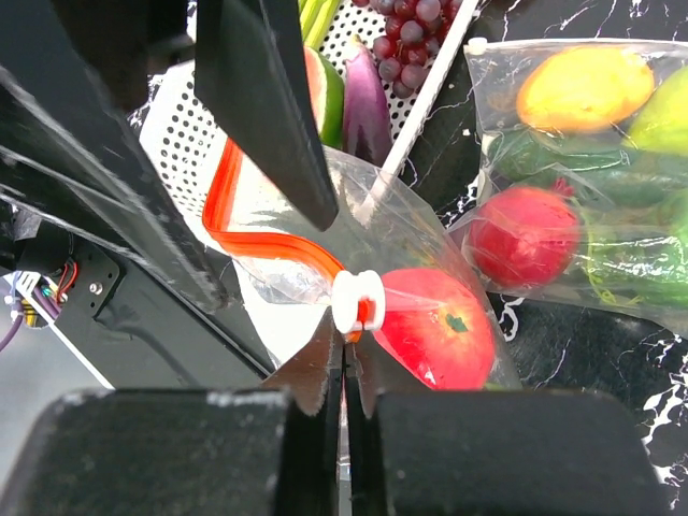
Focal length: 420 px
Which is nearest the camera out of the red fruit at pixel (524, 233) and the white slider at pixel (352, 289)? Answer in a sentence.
Depth-wise, of the red fruit at pixel (524, 233) and the white slider at pixel (352, 289), the nearer is the white slider.
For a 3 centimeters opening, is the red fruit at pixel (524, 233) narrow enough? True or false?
false
